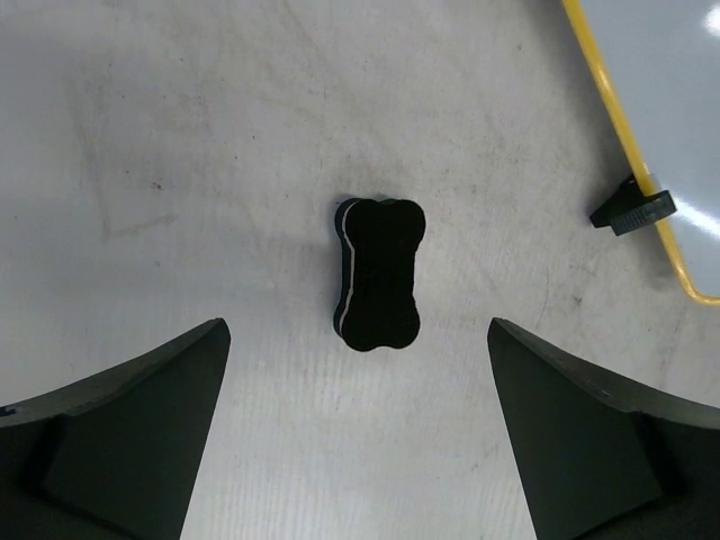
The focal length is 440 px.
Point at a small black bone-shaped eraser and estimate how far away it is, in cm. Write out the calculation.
Pixel: (380, 276)
Edge pixels: (378, 347), (380, 201)
Apparent span = sqrt((380 - 378)^2 + (347 - 201)^2) = 146 px
Actual span: about 6.8 cm
Depth = focal length * actual span / apparent span = 440 * 6.8 / 146 = 20.5 cm
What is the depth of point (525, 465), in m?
0.115
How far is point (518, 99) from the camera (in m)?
0.225
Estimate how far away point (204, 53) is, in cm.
17.9
